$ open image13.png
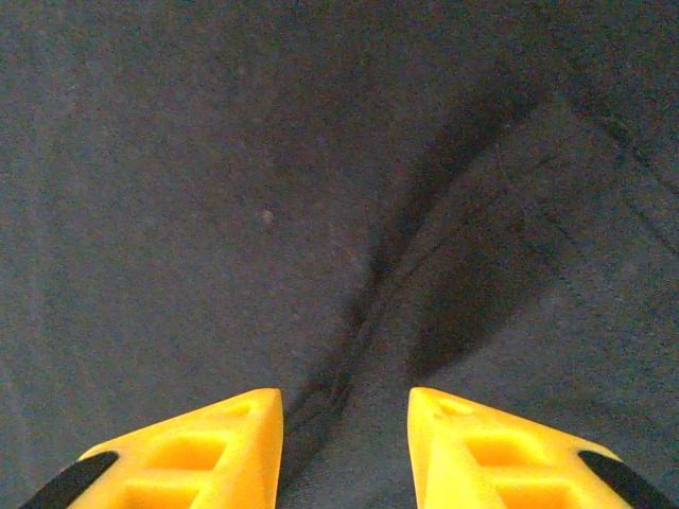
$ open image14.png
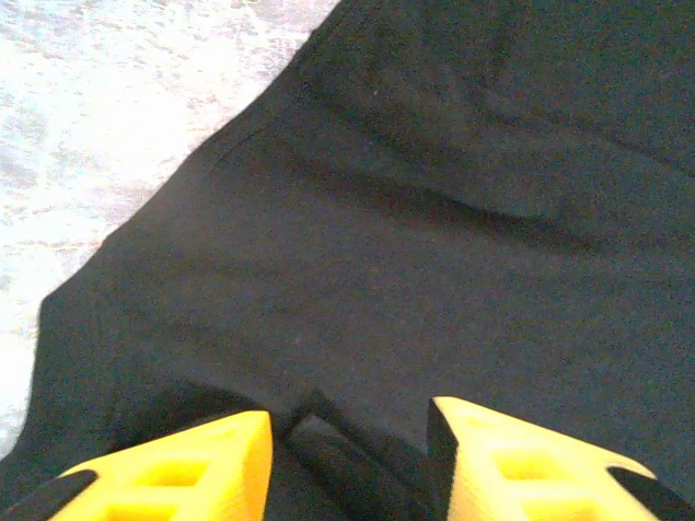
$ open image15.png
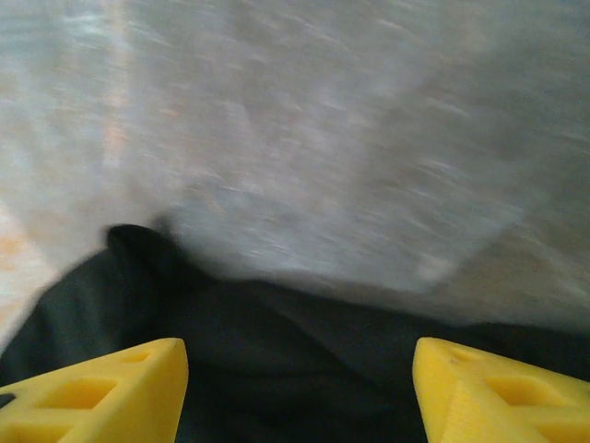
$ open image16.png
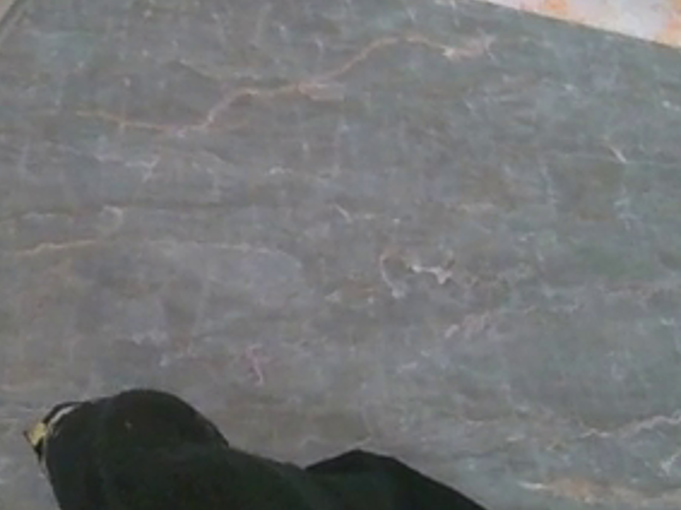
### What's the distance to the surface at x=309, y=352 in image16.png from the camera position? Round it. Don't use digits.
Eighteen inches

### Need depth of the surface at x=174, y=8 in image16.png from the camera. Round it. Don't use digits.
Twenty-four inches

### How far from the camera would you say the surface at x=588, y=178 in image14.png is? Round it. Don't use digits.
Six inches

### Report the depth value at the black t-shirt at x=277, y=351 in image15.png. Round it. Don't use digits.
Five inches

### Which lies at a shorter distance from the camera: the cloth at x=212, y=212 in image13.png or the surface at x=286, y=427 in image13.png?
The cloth at x=212, y=212 in image13.png

